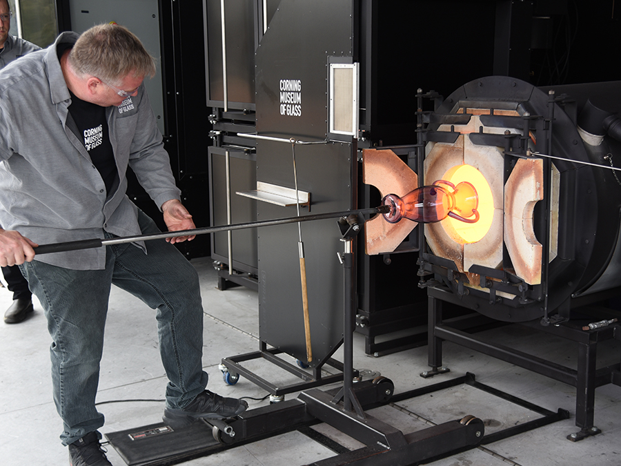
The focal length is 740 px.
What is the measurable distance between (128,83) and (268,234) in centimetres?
140

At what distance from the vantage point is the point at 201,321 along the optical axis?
2911 mm

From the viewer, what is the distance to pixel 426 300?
4152mm

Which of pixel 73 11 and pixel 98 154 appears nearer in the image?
pixel 98 154

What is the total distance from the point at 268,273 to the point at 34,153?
1.53m

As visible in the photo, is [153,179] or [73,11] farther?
[73,11]

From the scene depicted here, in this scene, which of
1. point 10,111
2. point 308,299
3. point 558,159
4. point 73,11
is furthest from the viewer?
point 73,11

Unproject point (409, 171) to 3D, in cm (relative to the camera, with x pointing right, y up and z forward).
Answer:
(44, 27, 328)

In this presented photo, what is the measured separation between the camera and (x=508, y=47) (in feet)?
12.8

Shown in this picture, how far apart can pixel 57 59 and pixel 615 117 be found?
6.63 ft

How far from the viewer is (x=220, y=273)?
209 inches

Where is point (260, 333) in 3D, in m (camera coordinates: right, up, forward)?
(-0.26, -0.52, 3.81)

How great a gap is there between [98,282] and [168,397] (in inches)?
26.6

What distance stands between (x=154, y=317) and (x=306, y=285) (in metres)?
1.66

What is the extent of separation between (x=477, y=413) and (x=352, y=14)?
1822mm

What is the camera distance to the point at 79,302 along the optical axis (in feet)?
8.32

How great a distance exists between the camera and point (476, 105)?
3078mm

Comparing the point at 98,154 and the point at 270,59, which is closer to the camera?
the point at 98,154

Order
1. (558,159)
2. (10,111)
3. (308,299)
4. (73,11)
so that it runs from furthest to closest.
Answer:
(73,11), (308,299), (558,159), (10,111)

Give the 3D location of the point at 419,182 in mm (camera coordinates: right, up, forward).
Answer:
(484, 224, 3304)

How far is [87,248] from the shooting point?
2.49 meters

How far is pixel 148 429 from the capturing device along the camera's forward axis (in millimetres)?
2953

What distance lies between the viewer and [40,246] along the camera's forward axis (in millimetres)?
2171
